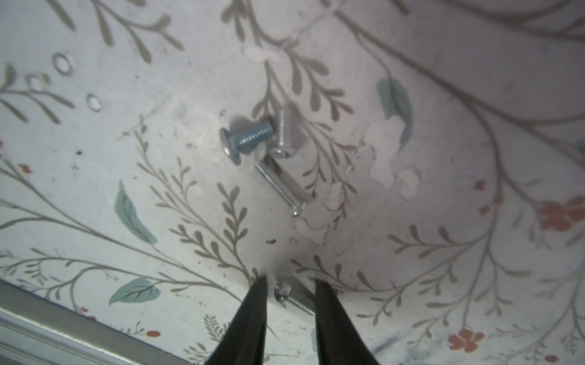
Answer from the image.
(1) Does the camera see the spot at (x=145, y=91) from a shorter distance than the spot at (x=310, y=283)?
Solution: Yes.
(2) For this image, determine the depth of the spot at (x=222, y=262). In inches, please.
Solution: Looks like 3.8 in.
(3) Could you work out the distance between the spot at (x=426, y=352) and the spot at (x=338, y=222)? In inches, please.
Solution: Estimated: 3.9 in.
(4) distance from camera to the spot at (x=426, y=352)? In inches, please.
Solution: Its depth is about 4.5 in.
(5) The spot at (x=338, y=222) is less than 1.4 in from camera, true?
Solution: No.
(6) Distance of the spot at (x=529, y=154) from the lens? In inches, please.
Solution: The spot at (x=529, y=154) sits about 2.7 in away.
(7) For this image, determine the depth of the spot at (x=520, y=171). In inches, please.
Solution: 2.8 in or so.
